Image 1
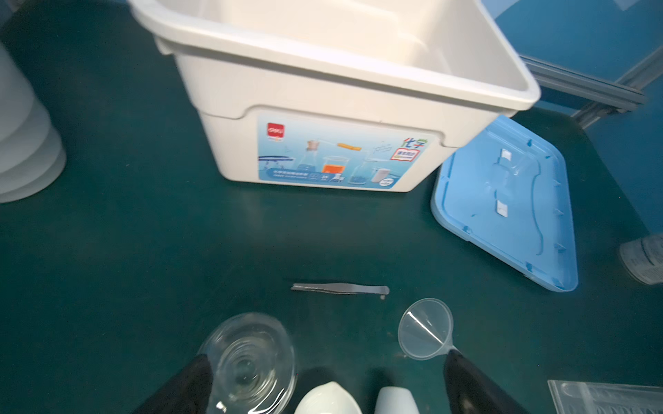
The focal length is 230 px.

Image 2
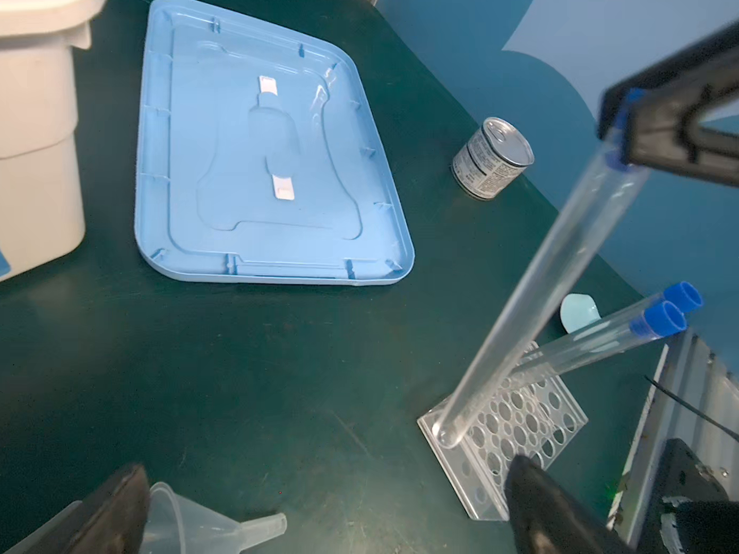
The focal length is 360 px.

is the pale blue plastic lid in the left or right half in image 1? right
